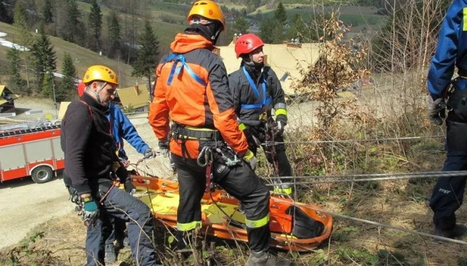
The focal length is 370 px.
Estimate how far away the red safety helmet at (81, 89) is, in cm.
460.2
